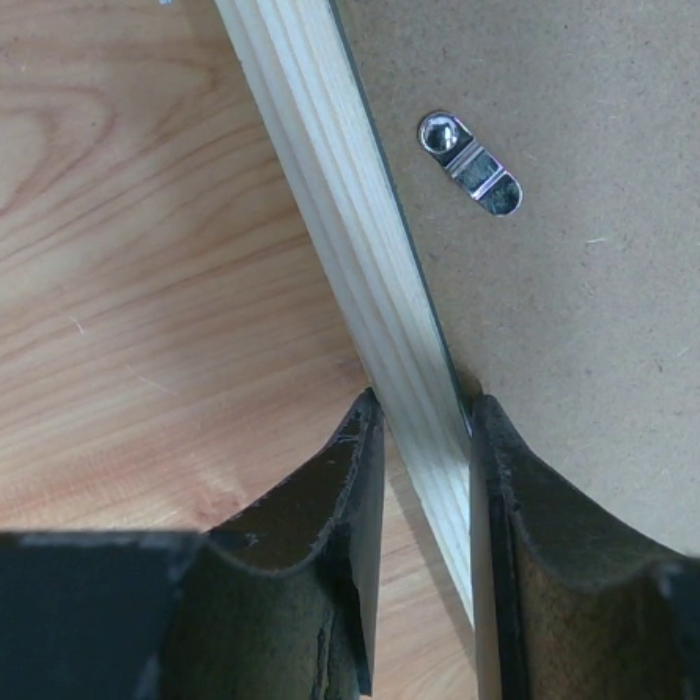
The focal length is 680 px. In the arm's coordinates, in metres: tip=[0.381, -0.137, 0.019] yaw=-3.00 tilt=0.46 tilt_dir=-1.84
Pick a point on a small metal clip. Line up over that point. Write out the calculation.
Small metal clip: at (471, 165)
Where the gripper would land: (429, 408)
Error right in the picture ≈ 0.007 m
Error up in the picture ≈ 0.052 m
Picture right, in the arm's axes = (cos(yaw), sin(yaw)) = (cos(-3.00), sin(-3.00)) = (-0.990, -0.141)
Picture up, in the arm's axes = (-sin(yaw), cos(yaw)) = (0.141, -0.990)
Move = error right × picture right + error up × picture up = 0.007 × (-0.990, -0.141) + 0.052 × (0.141, -0.990) = (0.000, -0.052) m
Goal = tip + move = (0.381, -0.137) + (0.000, -0.052) = (0.381, -0.189) m
Distance to move = √(0.000² + (-0.052)²) = 0.052 m
Lined up before the move (within 0.02 m)? 0.052 ≥ 0.02, so no
